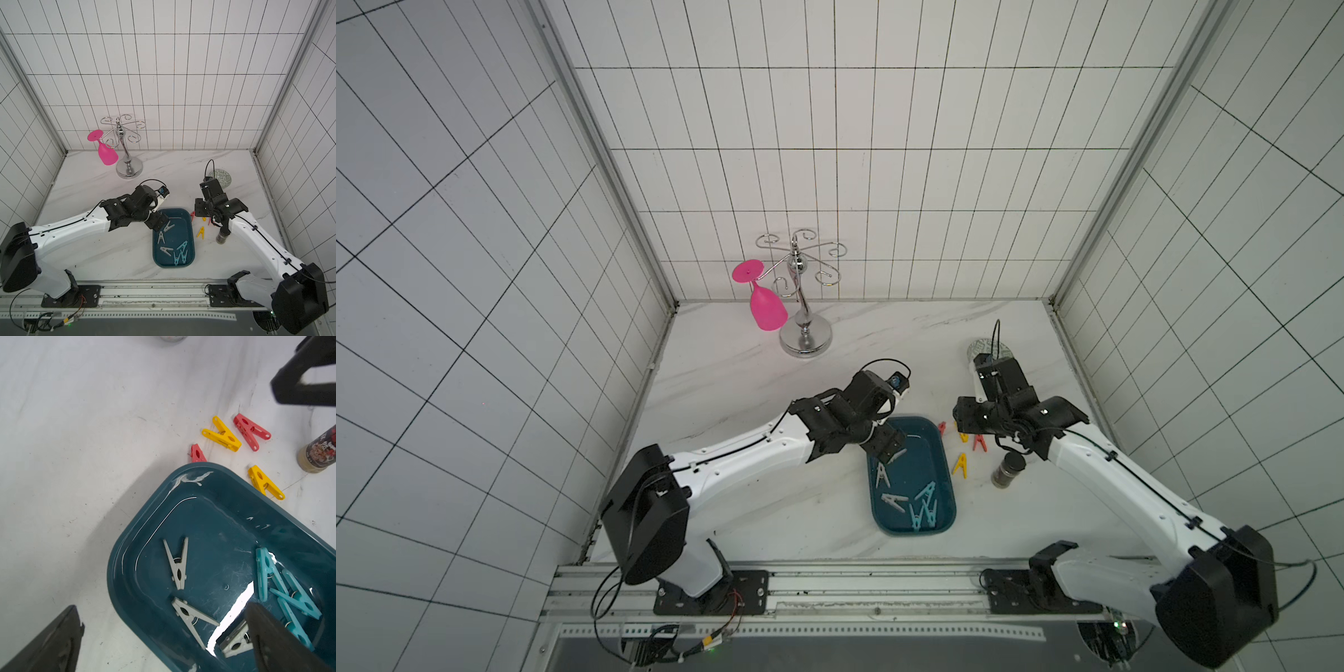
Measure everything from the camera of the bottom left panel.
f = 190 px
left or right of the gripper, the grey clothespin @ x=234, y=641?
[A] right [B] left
[A]
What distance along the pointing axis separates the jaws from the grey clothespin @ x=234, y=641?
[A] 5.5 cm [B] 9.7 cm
[A]
